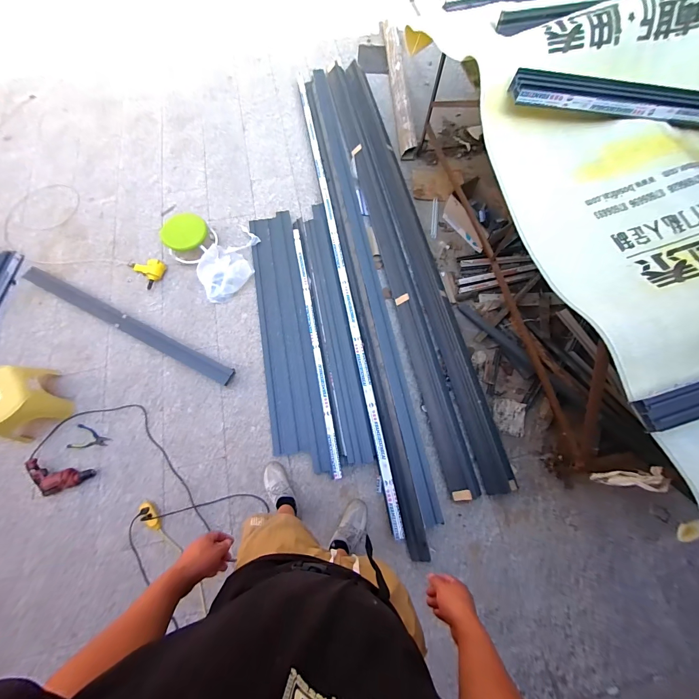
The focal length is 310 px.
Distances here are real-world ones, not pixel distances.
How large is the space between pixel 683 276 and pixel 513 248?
0.962 metres

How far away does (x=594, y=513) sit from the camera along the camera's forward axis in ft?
4.787

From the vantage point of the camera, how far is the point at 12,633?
1313 millimetres

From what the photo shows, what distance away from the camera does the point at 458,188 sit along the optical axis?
182.2 cm

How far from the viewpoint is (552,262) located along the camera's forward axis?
42.52 inches

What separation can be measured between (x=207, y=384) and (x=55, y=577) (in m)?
1.037

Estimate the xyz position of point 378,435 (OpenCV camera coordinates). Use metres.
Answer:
(0.138, 0.410, 1.469)

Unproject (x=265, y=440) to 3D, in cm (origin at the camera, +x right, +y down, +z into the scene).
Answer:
(-42.0, 45.4, 154.3)

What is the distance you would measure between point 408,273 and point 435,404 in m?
0.794

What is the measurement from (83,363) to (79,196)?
3.888 ft

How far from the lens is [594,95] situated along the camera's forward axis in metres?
1.130

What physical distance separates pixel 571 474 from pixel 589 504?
150 mm

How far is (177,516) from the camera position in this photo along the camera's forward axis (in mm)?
1424

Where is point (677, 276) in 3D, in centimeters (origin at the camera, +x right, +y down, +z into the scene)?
(106.7, -23.6, 100.3)

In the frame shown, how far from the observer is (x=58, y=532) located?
4.632ft

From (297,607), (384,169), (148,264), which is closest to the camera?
(297,607)

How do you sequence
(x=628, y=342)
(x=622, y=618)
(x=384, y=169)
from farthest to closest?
(x=384, y=169), (x=622, y=618), (x=628, y=342)

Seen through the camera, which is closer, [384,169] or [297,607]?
[297,607]

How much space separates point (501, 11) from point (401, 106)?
3.122 ft

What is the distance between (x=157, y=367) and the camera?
1649mm

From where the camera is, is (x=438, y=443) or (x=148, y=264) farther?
(x=148, y=264)

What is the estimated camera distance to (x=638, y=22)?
1161 millimetres

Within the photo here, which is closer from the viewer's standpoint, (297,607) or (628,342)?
(297,607)
